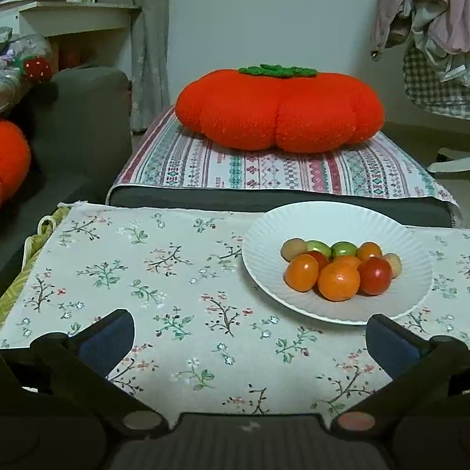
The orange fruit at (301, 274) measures 3.3 cm across.
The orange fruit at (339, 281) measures 4.3 cm across.
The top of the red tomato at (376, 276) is 5.1 cm above the work surface.
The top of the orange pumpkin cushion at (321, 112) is 16.3 cm above the work surface.
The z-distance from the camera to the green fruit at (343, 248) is 41.5 cm.
